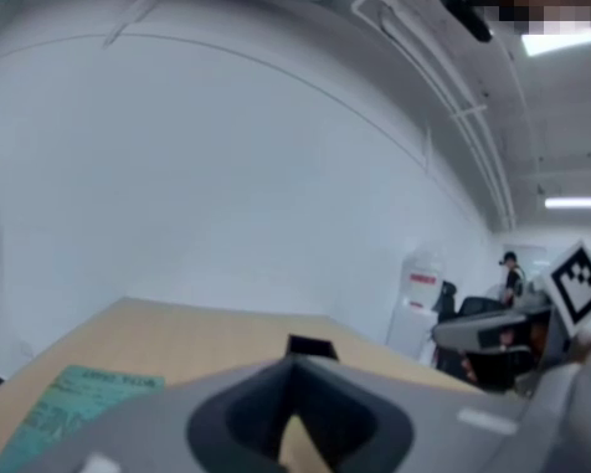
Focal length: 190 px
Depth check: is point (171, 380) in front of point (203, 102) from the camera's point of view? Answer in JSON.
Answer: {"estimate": true}
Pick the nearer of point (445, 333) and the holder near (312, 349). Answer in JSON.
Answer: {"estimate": "point (445, 333)"}
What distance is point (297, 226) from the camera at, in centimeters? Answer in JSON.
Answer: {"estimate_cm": 93.2}
